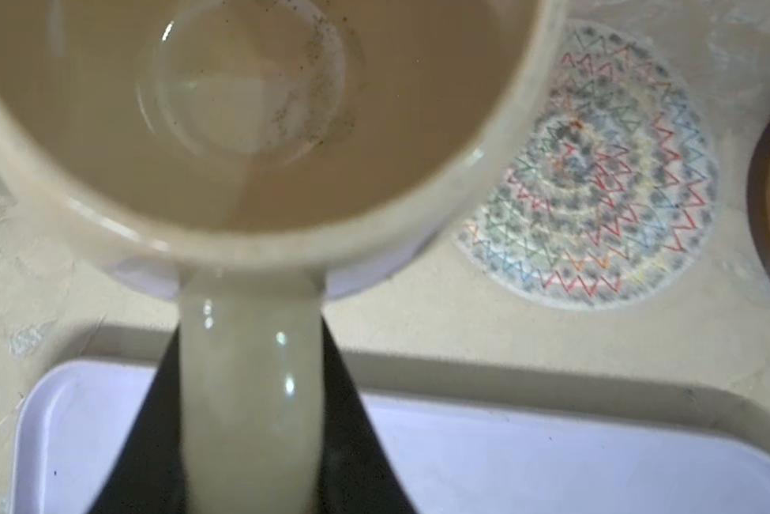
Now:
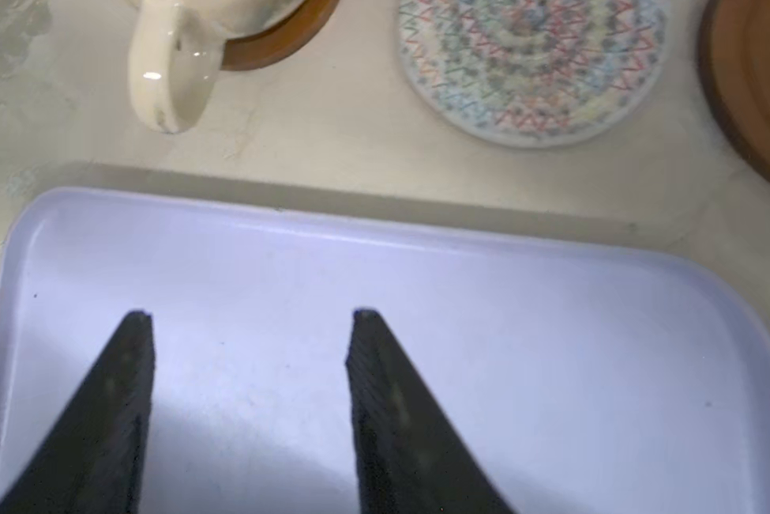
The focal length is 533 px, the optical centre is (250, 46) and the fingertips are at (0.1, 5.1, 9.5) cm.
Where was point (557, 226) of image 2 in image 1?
[612, 394]
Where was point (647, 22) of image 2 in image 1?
[698, 175]
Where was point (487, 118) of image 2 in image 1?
[534, 280]
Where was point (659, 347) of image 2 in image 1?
out of view
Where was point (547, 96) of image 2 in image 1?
[596, 256]
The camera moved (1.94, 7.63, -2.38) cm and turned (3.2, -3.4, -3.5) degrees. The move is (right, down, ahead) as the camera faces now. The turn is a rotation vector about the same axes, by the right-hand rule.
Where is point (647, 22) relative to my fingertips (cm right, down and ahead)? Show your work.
Match in image 1: (698, 175)
Lens distortion: small
Corrected for the turn = (698, 175) rotated by (-3.2, 3.4, 3.5) degrees = (753, 245)
Parallax in y = 245 − 22 = 223 px
Pixels from centre = 245 − 46 = 199 px
Depth = (focal length × move down − pixels from centre × move ahead) ÷ parallax = (533 × 7.63 − 199 × (-2.38)) ÷ 223 = (4066.79 − (-473.62)) ÷ 223 = 4540.41 ÷ 223 = 20.4 cm
Right of the camera = (x − centre x) × depth ÷ focal length = (647 − 250) × 20.4 ÷ 533 = 15.2 cm
Down from the camera = (y − centre y) × depth ÷ focal length = (22 − 46) × 20.4 ÷ 533 = -0.9 cm
Offset = (right, down, depth) − fingertips = (15.2, -0.9, 20.4) − (0.1, 5.1, 9.5) = (15.1, -6.0, 10.9) cm
Is that point where the fingertips would close? no
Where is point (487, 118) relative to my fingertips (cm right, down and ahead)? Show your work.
Match in image 1: (534, 280)
Lens distortion: small
Corrected for the turn = (534, 280) rotated by (-3.2, 3.4, 3.5) degrees = (568, 344)
Parallax in y = 344 − 118 = 226 px
Pixels from centre = 344 − 46 = 298 px
Depth = (focal length × move down − pixels from centre × move ahead) ÷ parallax = (533 × 7.63 − 298 × (-2.38)) ÷ 226 = (4066.79 − (-709.24)) ÷ 226 = 4776.03 ÷ 226 = 21.1 cm
Right of the camera ≈ 9.4 cm
Down from the camera ≈ 2.7 cm
Offset = (right, down, depth) − fingertips = (9.4, 2.7, 21.1) − (0.1, 5.1, 9.5) = (9.3, -2.4, 11.6) cm
Is that point where the fingertips would close? no
